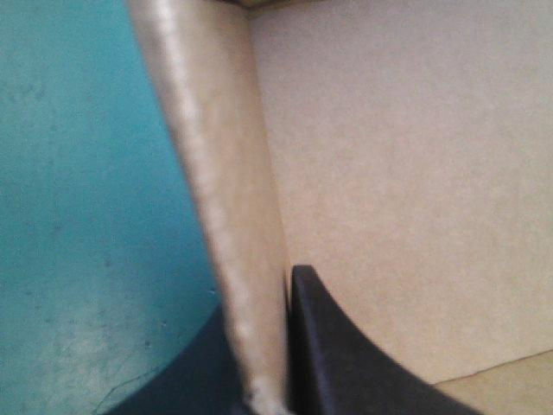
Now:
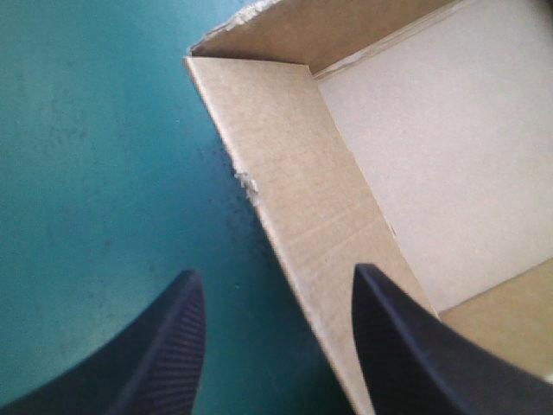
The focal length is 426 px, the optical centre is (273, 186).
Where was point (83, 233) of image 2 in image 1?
[25, 216]
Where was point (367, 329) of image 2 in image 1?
on the gripper
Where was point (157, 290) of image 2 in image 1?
[114, 291]
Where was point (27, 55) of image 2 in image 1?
out of view
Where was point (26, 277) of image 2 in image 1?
out of view
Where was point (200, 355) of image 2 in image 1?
on the gripper
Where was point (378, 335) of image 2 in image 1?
on the gripper
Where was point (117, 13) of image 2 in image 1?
out of view
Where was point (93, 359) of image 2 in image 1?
on the gripper
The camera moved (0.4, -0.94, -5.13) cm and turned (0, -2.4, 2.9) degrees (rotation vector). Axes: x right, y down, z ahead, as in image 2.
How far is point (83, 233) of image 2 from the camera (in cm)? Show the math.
Match in image 1: (25, 216)
Lens distortion: small
Corrected for the turn = (25, 216) rotated by (0, 2.4, -2.9) degrees = (50, 227)
Disparity in x = 50 - 83 = -33 px
Pixels from centre = 50 - 273 = -223 px
Depth = (focal length * move right - pixels from centre * move ahead) / disparity = (426 * 0.4 - (-223) * (-5.13)) / (-33) = (170.4 - 1143.99) / (-33) = -973.59 / (-33) = 29.5 cm
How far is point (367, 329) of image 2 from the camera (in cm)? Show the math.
Match in image 1: it moves with the camera, so can't triangulate
Depth ≈ 10.3 cm
